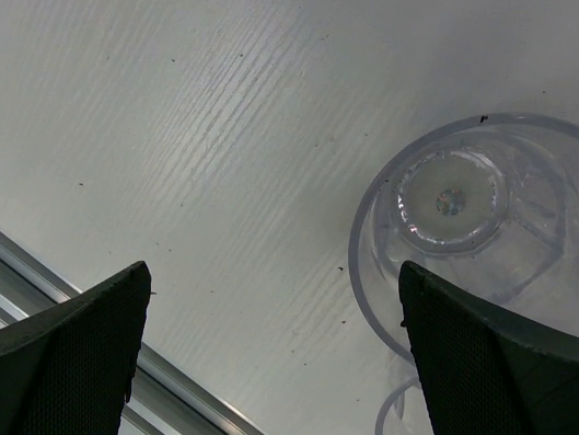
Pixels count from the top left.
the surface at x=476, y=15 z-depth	18.5cm
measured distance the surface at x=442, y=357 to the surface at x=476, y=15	15.0cm
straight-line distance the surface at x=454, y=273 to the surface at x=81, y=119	21.5cm
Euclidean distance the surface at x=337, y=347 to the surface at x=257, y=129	12.6cm
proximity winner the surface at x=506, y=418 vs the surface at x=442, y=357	the surface at x=506, y=418
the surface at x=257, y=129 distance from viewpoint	21.6cm
